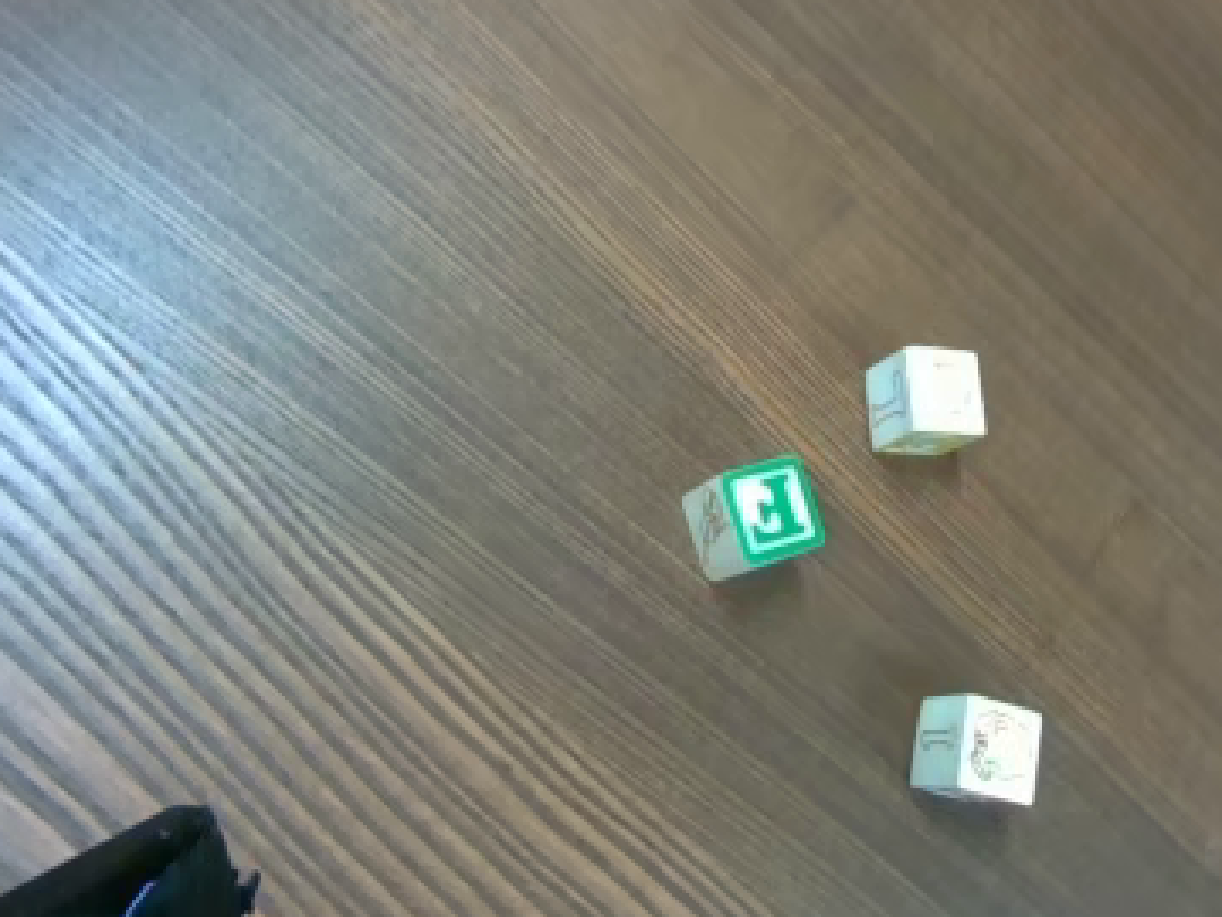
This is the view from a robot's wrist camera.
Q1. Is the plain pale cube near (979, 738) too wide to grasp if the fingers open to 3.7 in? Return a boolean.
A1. false

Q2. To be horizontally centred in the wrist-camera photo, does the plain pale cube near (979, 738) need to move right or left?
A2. left

